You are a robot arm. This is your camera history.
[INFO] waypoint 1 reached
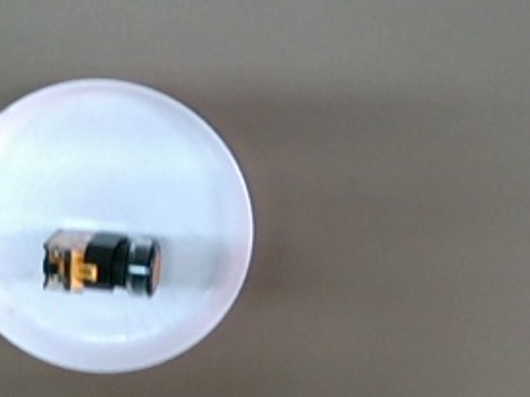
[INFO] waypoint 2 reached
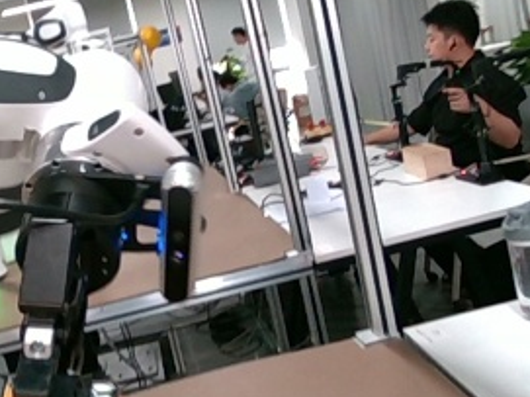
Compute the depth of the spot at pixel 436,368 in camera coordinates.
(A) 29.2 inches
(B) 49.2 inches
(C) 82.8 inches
B

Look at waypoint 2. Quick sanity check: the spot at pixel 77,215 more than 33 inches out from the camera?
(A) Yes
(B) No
B

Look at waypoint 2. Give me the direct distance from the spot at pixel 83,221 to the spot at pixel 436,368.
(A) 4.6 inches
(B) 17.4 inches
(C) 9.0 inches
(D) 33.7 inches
D

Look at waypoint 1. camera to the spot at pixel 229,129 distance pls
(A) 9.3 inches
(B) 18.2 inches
B

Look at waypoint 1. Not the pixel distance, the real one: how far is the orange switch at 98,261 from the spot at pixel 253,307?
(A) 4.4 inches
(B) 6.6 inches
A

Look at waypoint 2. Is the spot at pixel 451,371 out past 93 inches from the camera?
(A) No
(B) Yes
A

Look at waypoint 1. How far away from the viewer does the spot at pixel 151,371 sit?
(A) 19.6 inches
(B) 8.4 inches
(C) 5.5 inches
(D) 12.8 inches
A

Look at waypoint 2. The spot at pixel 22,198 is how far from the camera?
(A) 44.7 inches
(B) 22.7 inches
B

